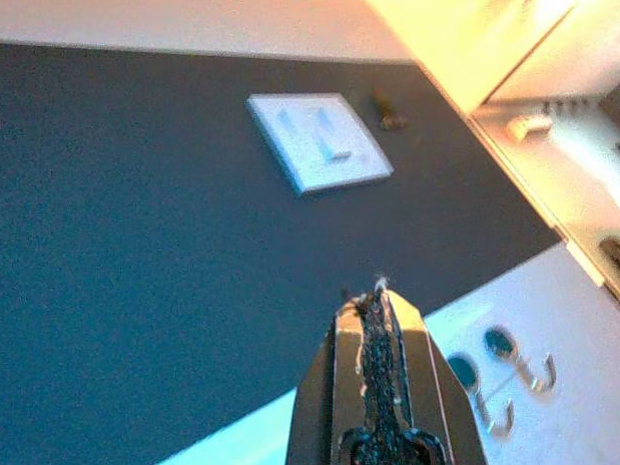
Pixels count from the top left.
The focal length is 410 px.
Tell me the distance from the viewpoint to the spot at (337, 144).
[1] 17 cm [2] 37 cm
2

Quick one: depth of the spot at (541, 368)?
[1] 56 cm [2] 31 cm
2

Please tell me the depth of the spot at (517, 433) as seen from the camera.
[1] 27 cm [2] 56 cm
1

